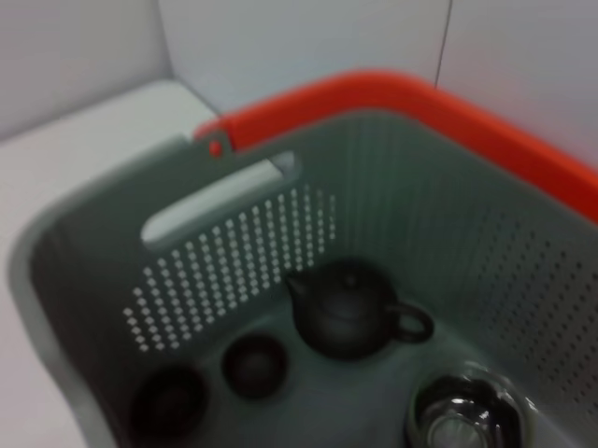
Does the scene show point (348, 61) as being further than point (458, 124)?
Yes

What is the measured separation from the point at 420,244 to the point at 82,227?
0.24 metres

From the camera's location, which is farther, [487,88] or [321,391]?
[321,391]

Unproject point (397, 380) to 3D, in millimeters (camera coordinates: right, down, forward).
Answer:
(68, 114, 421)

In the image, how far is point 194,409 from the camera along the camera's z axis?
39.7 cm

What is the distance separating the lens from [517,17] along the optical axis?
12.07 inches

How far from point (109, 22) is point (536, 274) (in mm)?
497

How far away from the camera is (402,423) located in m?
0.40

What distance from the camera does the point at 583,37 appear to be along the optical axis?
0.939 ft

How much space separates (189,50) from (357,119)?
12.75 inches

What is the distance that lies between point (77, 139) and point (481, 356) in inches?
18.83

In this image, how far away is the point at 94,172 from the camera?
59.4cm

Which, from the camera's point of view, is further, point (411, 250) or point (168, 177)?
point (411, 250)

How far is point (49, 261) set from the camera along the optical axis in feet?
0.92

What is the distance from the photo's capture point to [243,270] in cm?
40.8

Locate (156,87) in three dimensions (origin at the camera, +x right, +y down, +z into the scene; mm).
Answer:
(-183, -173, 702)

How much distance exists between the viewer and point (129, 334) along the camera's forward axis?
0.37m
